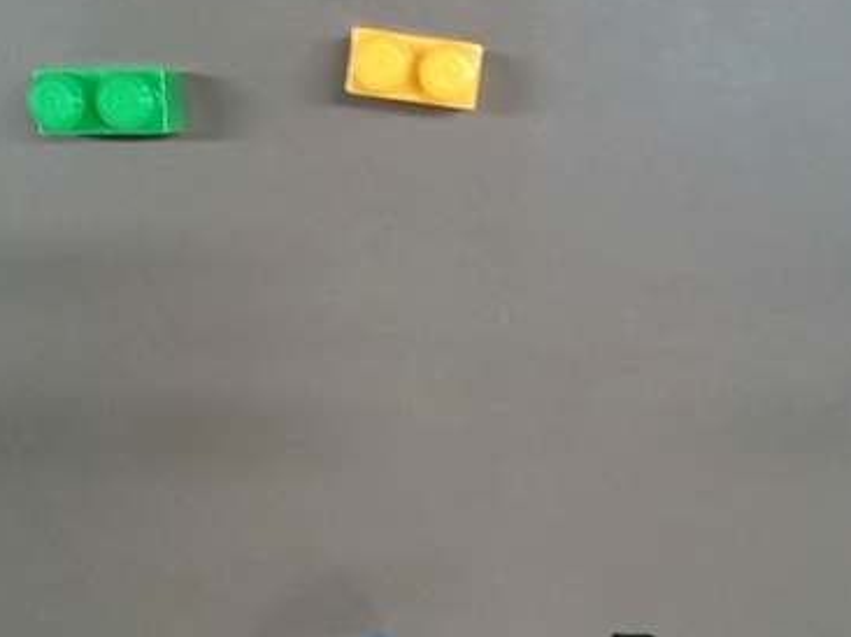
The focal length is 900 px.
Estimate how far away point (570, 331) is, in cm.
49.9
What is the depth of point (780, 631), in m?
0.540
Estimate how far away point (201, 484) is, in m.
0.515
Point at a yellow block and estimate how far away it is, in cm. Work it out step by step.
Pixel: (394, 66)
Edge pixels: (350, 59), (479, 78)
Size in pixels = sqrt((479 - 350)**2 + (78 - 59)**2) = 130 px
Physical size ~ 6.1 cm
Distance from the camera = focal length * physical size / size in pixels = 900 * 6.1 / 130 = 42.2 cm
